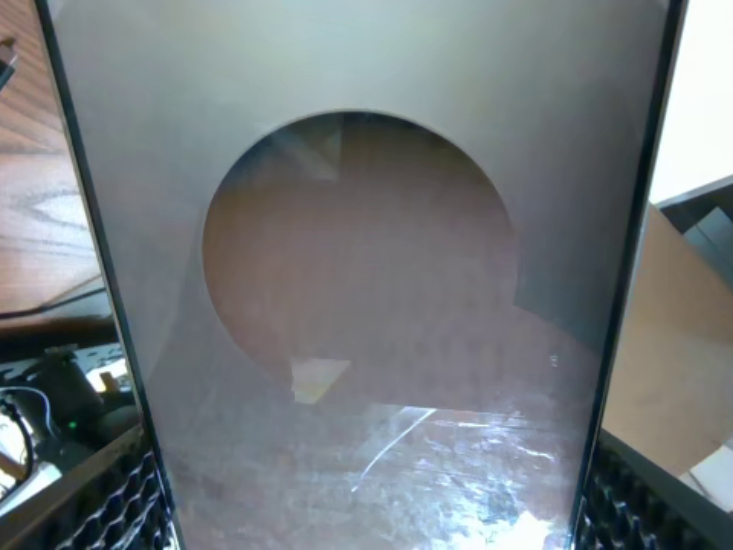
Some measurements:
Tell me the distance from the camera to point 258,103. Give it in cm. Reply in plain English.
Depth: 6.5 centimeters.

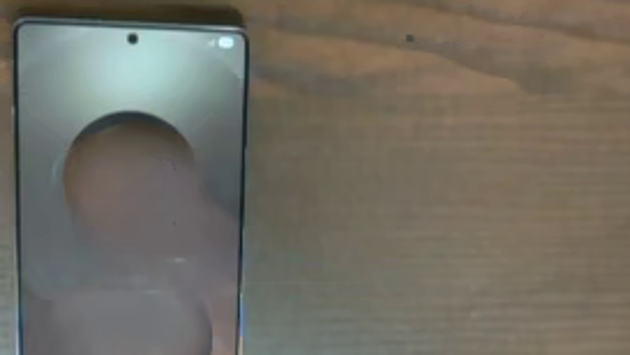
Tell me the distance from the camera to point 15,102. Give it in cm. Reply in plain English.
Depth: 24.2 centimeters.

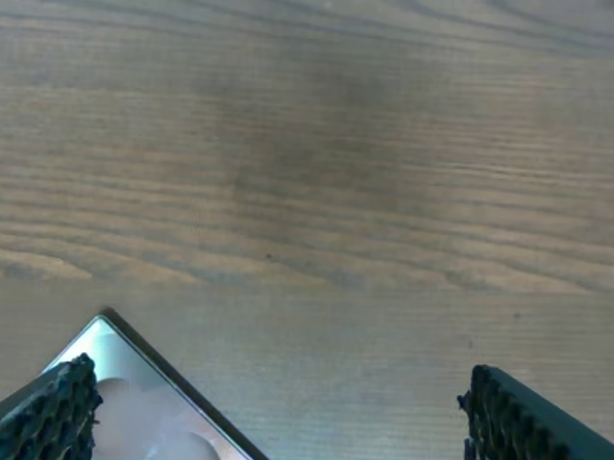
Tell me the distance from the camera to point 574,213. Give it in cm. Reply in plain English.
Depth: 36.5 centimeters.

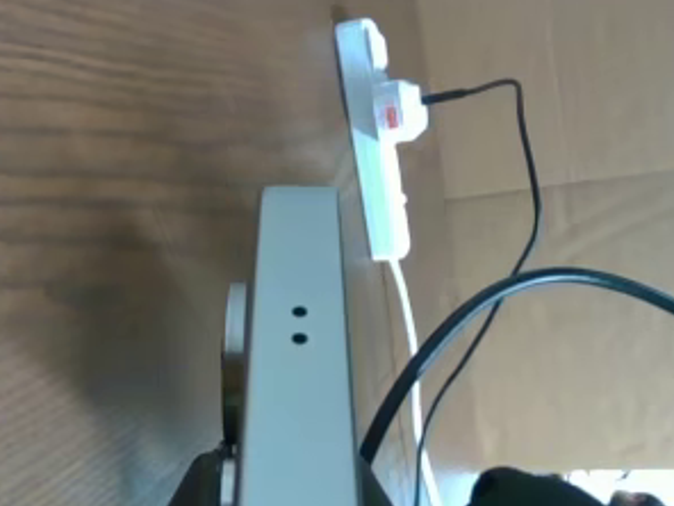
Tell me the distance from the camera to point 456,42. Give it in cm. Reply in plain English.
Depth: 102.1 centimeters.

